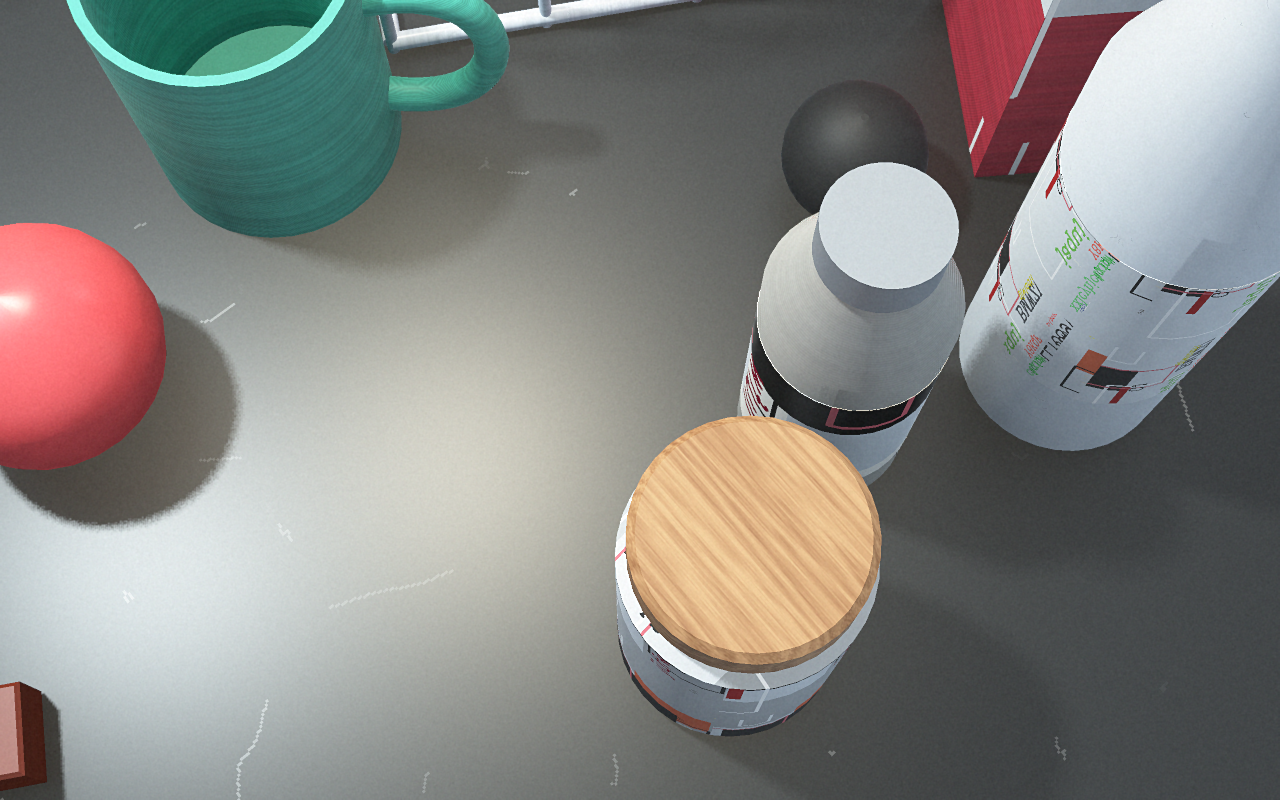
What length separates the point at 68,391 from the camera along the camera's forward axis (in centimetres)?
39.7

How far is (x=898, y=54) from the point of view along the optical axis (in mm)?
493

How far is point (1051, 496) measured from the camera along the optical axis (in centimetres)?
44.4

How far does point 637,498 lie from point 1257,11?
15.5 cm

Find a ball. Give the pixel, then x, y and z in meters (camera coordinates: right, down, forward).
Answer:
(849,137), at (0.059, -0.073, 0.436)

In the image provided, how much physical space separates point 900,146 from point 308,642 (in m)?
0.215

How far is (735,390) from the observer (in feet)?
1.492

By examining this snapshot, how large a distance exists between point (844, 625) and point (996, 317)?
0.401ft

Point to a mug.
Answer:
(284,110)

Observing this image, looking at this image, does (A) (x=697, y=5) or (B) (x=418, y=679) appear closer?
(B) (x=418, y=679)

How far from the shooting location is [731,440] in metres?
0.342

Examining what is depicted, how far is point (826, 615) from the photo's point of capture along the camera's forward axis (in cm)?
32.9

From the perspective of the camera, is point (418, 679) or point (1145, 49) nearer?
point (1145, 49)

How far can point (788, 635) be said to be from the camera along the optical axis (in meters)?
0.327

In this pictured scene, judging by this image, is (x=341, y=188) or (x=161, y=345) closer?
(x=161, y=345)

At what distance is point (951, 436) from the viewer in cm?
45.0

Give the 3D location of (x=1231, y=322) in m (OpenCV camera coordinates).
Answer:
(0.140, -0.018, 0.370)

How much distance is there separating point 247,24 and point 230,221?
0.224ft

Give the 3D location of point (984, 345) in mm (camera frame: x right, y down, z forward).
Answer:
(95, -15, 431)
